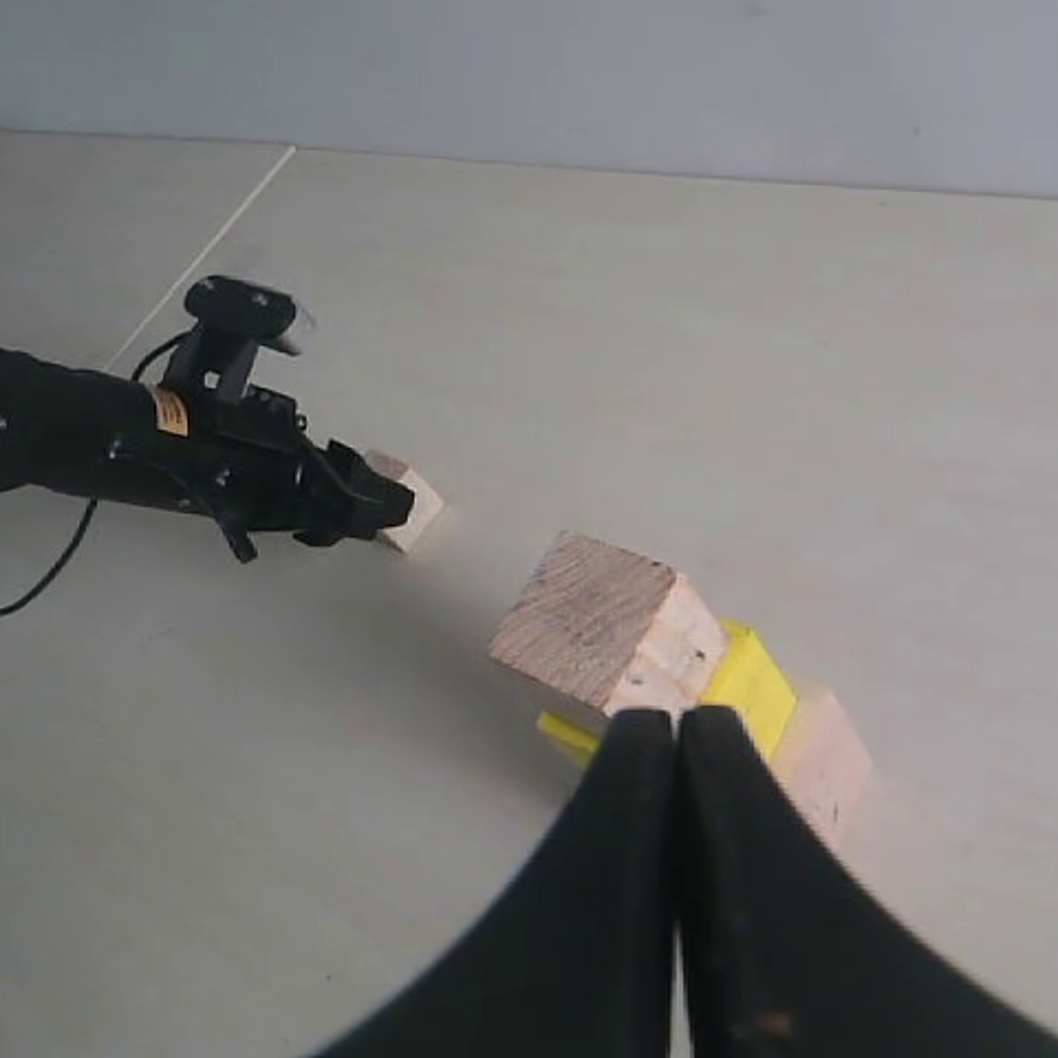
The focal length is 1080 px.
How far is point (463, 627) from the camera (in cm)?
60.7
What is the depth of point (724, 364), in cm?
65.0
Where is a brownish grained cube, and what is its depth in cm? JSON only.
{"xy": [609, 627], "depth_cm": 33.2}
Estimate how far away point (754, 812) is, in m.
0.09
